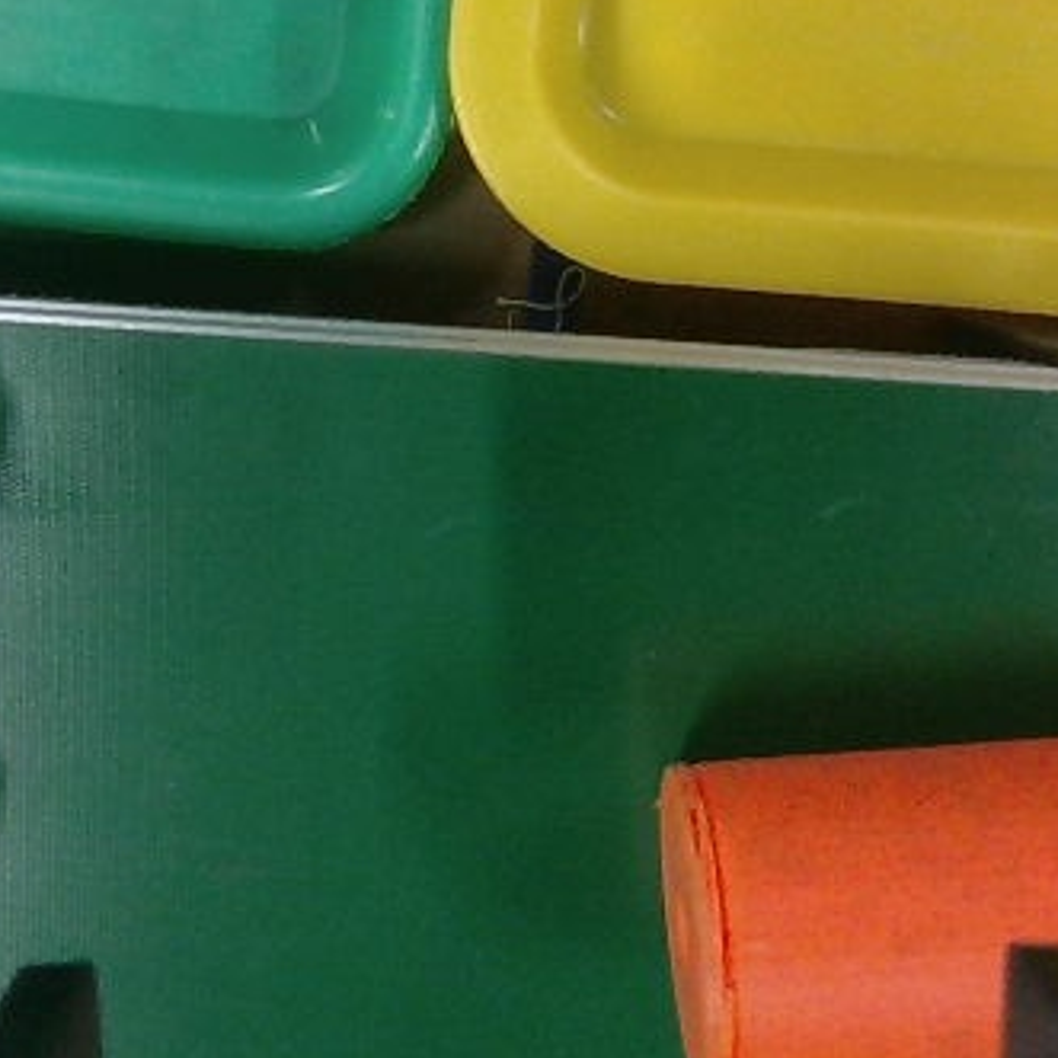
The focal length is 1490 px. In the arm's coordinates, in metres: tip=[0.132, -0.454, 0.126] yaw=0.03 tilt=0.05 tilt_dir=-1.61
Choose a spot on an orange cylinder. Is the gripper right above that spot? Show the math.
Orange cylinder: at (1002, 915)
Spot straight below the gripper: (513, 777)
Gap right in the image: about 0.060 m
Gap up in the image: about -0.007 m
Image right, in the arm's axes = (cos(yaw), sin(yaw)) = (cos(0.03), sin(0.03)) = (1.000, 0.030)
Image up, in the arm's axes = (-sin(yaw), cos(yaw)) = (-0.030, 1.000)
Move = gap right * image right + gap up * image up = 0.060 * (1.000, 0.030) + (-0.007) * (-0.030, 1.000) = (0.060, -0.005) m
Goal = tip + move = (0.132, -0.454) + (0.060, -0.005) = (0.192, -0.459) m
Length of the move = sqrt(0.060^2 + (-0.005)^2) = 0.060 m
Lined up (within 0.02 m)? 0.060 >= 0.02, so no
